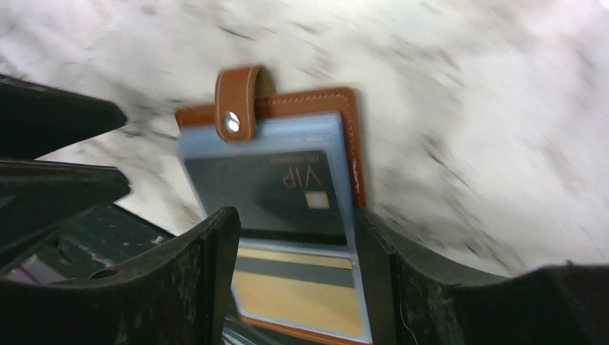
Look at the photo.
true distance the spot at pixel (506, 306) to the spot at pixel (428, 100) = 10 centimeters
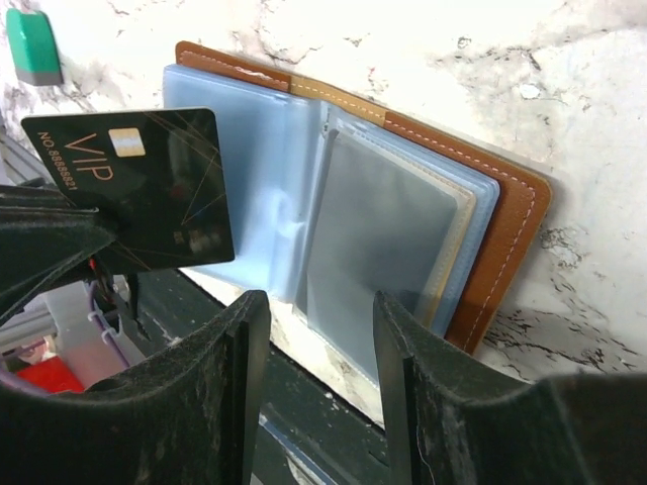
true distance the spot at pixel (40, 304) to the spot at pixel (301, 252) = 67 centimeters
